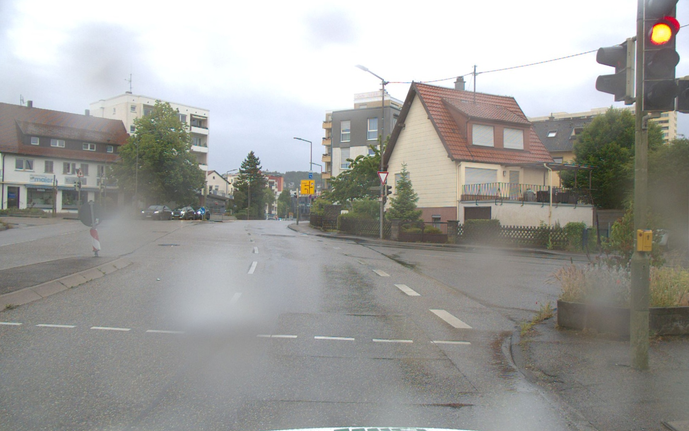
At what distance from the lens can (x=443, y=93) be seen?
36318 millimetres

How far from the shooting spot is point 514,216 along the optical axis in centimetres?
3047

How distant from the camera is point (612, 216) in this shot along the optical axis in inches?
1604

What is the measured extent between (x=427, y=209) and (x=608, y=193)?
14.8 m

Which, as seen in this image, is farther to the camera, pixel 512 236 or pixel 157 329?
pixel 512 236

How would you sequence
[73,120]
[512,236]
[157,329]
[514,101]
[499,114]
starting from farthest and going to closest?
[73,120], [514,101], [499,114], [512,236], [157,329]

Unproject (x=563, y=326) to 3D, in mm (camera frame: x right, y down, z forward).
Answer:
(2792, 1341, 7389)

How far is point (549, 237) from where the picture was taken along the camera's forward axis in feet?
88.4

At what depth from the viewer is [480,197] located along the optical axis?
33251 millimetres

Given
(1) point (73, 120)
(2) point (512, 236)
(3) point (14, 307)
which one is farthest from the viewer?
(1) point (73, 120)

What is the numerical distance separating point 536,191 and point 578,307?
29260 mm

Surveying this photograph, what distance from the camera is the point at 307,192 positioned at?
2457 inches

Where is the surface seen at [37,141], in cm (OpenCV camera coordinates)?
(-3736, -864, 7115)

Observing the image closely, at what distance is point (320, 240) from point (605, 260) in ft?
69.1

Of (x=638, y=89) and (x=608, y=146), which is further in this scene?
(x=608, y=146)

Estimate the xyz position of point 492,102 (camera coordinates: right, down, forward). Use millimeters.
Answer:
(9758, -7115, 38273)

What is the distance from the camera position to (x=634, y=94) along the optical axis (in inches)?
225

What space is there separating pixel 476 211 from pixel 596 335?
995 inches

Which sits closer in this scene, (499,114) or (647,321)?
(647,321)

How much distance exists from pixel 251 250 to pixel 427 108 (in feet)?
57.5

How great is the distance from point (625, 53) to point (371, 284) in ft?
24.5

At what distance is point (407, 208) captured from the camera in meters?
32.2

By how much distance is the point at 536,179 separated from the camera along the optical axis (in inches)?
1408
